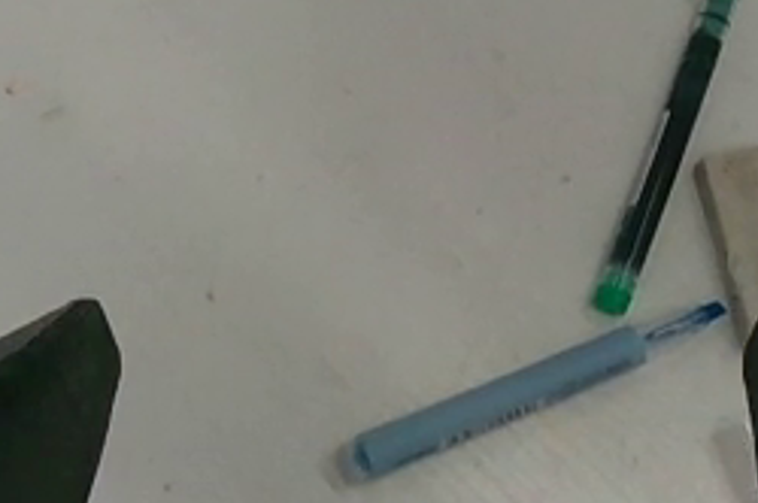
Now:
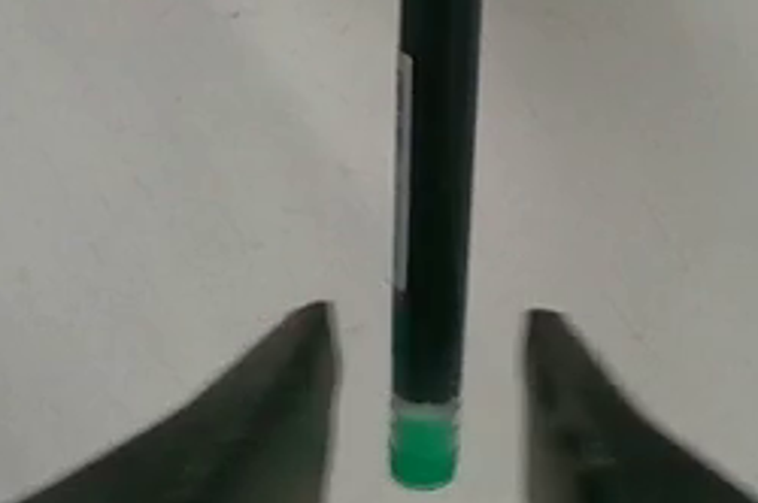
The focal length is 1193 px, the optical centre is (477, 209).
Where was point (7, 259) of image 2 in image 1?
out of view
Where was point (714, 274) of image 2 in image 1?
[420, 24]
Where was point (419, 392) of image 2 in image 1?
moved
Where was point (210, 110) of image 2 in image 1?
out of view
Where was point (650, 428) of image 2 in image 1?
on the gripper
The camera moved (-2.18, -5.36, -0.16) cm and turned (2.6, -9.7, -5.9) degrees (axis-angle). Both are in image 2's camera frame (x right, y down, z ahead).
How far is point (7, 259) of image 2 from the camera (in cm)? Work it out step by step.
Match in image 1: out of view, so can't triangulate
Estimated depth ≈ 34.5 cm
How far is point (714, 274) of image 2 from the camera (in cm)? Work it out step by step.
Match in image 1: (420, 24)
Lens distortion: small
With the camera's turn undone = (420, 24) rotated by (-2.6, 9.7, 5.9) degrees = (639, 83)
Shift in y = 83 − 274 = -191 px
Pixels from centre = 83 − 209 = -126 px
Depth = (focal length × move down − pixels from centre × move ahead) ÷ shift = (1193 × (-5.36) − (-126) × (-0.16)) ÷ (-191) = (-6394.48 − 20.16) ÷ (-191) = -6414.64 ÷ (-191) = 33.6 cm
